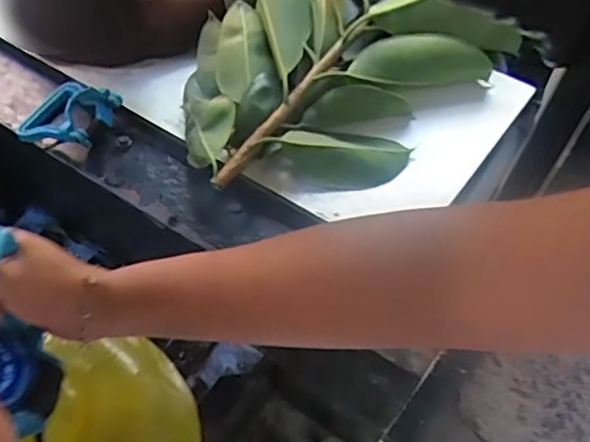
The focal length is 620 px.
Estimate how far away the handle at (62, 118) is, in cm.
89.8
